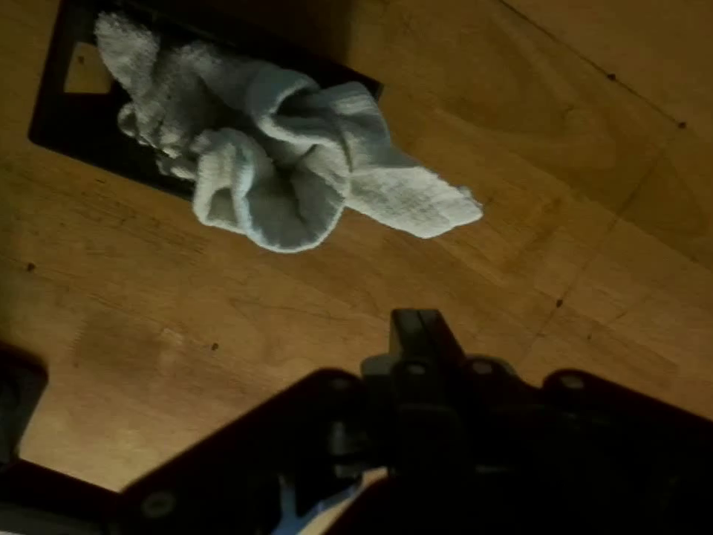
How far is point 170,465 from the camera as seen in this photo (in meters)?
0.092

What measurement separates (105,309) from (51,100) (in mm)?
196

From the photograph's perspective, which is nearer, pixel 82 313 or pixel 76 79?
pixel 76 79

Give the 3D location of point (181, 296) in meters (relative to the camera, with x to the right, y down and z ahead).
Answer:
(-0.127, 0.021, 0.388)

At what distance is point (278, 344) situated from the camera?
41.2 cm

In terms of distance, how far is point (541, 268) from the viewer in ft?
1.407

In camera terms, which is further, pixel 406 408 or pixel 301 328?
pixel 301 328

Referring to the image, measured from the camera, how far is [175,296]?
1.272 ft

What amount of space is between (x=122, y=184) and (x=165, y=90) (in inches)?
4.69

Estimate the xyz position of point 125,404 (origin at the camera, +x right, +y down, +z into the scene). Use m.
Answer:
(-0.177, 0.105, 0.406)

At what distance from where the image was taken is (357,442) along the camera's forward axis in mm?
122

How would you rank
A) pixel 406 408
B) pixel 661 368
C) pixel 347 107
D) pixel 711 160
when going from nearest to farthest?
pixel 406 408 → pixel 347 107 → pixel 711 160 → pixel 661 368

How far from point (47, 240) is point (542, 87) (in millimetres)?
357

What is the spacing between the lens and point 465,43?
1.209 feet

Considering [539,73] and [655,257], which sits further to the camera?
[655,257]

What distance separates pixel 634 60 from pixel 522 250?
0.490 ft

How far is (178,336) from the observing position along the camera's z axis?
1.302ft

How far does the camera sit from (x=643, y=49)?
390mm

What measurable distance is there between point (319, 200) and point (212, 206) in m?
0.047

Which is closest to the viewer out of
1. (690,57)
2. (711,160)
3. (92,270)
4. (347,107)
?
(347,107)

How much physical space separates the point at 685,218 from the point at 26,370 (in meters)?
0.506

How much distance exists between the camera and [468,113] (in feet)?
1.257

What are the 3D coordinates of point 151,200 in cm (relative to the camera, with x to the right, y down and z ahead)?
(-14.1, -4.6, 36.5)
